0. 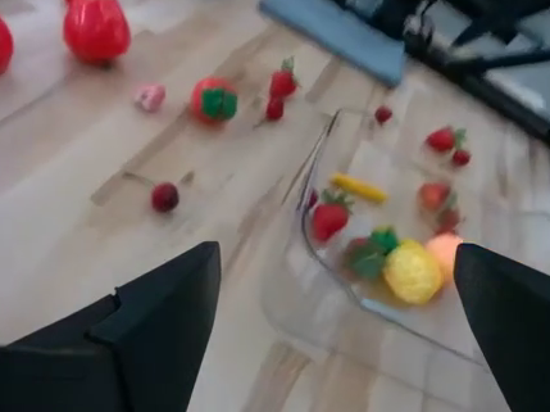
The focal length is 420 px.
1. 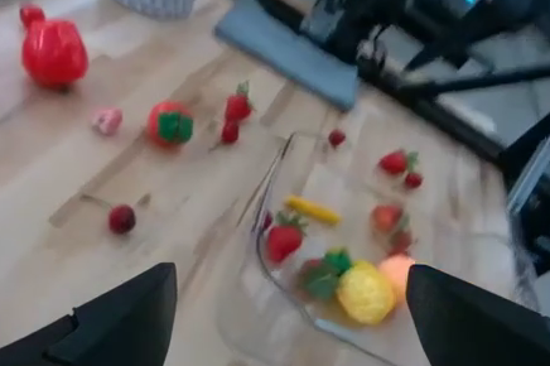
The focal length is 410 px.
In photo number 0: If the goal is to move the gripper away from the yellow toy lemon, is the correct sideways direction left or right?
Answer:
left
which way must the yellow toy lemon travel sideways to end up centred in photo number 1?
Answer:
left
